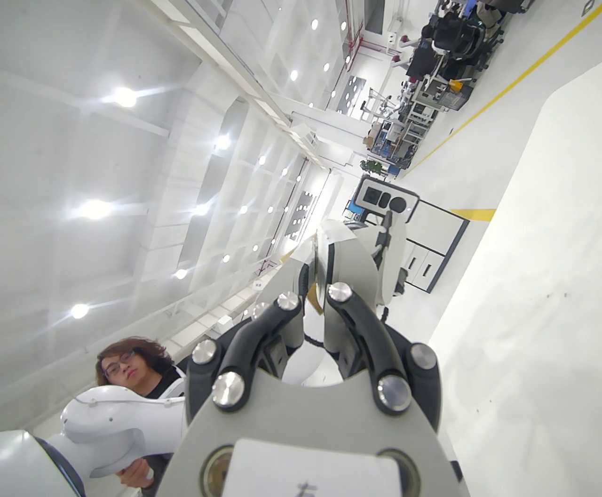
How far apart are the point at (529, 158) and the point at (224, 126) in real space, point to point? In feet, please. Estimated: 16.1 feet.
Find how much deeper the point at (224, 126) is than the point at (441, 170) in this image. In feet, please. By about 2.6 feet.
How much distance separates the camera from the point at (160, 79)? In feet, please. 9.8 feet or so.
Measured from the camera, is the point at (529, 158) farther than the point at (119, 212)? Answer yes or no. no
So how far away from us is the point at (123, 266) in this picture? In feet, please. About 12.1 feet from the camera.
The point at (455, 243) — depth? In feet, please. Approximately 6.8 feet.
